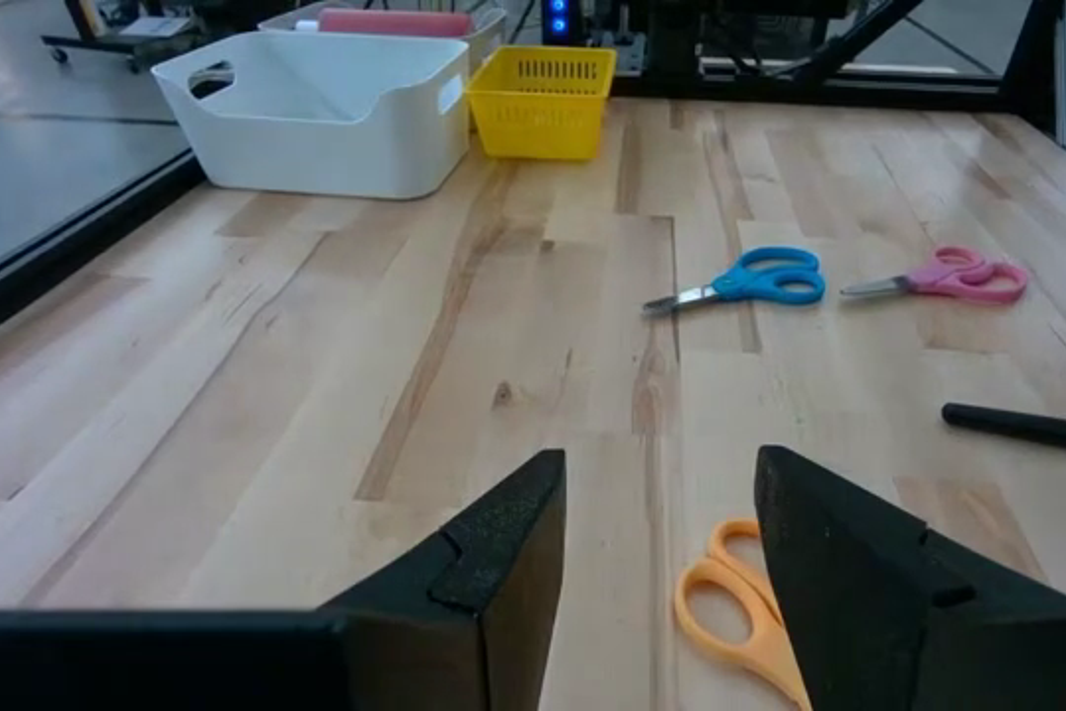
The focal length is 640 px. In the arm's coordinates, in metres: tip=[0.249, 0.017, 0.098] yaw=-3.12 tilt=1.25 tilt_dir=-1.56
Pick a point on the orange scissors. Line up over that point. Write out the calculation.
Orange scissors: pixel (764, 652)
Spot straight below the gripper: below the picture
Error right in the picture ≈ 0.042 m
Error up in the picture ≈ 0.027 m
Picture right, in the arm's axes = (cos(yaw), sin(yaw)) = (cos(-3.12), sin(-3.12)) = (-1.000, -0.022)
Picture up, in the arm's axes = (-sin(yaw), cos(yaw)) = (0.022, -1.000)
Move = error right × picture right + error up × picture up = 0.042 × (-1.000, -0.022) + 0.027 × (0.022, -1.000) = (-0.041, -0.028) m
Target = tip + move = (0.249, 0.017) + (-0.041, -0.028) = (0.208, -0.011) m
Length of the move = √((-0.041)² + (-0.028)²) = 0.050 m
Lined up already (within 0.02 m)? 0.050 ≥ 0.02, so no
